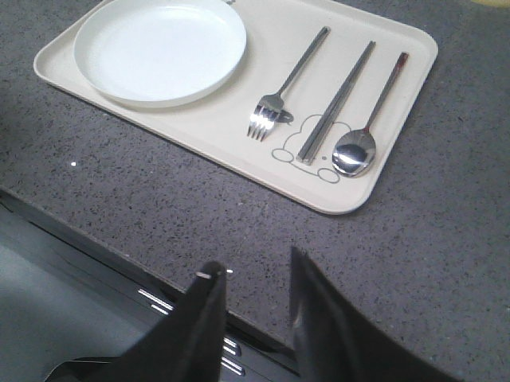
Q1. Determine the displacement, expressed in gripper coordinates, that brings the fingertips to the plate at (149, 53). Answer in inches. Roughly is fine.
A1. 5 in left, 2 in up and 14 in forward

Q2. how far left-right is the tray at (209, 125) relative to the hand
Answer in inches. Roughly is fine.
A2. 2 in left

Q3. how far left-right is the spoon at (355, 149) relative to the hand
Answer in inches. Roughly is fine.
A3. 4 in right

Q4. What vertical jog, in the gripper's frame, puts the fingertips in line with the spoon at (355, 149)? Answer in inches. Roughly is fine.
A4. 1 in down

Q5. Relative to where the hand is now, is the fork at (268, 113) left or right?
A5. right

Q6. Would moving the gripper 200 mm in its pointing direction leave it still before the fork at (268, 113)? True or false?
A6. true

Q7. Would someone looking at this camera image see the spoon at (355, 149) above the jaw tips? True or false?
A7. true

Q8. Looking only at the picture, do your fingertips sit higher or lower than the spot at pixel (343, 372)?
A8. higher

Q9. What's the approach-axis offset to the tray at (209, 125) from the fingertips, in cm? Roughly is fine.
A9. 28 cm

